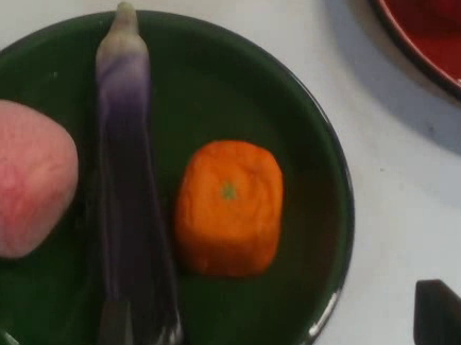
Nudge the orange toy seen at x=229, y=207 a little leftward in the picture: are the pink peach toy seen at x=1, y=176 and the orange toy seen at x=229, y=207 then further apart or closer together?
a: further apart
b: closer together
=> b
Which side of the purple eggplant seen at x=130, y=209, left or right in the image, would need padding to protect it from a sideways knock against the pink peach toy seen at x=1, y=176?
a: right
b: left
=> b
If the image were rotated 180 degrees, which side would the purple eggplant seen at x=130, y=209 be on, left or right?
a: right
b: left
=> a
